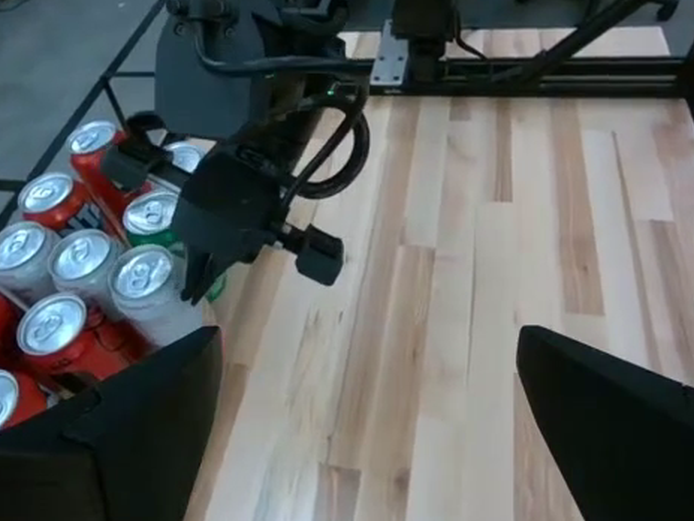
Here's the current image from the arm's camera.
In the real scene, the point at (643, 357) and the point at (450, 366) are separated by 18 cm, point to point.
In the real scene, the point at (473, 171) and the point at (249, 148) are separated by 41 cm, point to point.
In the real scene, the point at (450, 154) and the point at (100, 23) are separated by 286 cm, point to point.
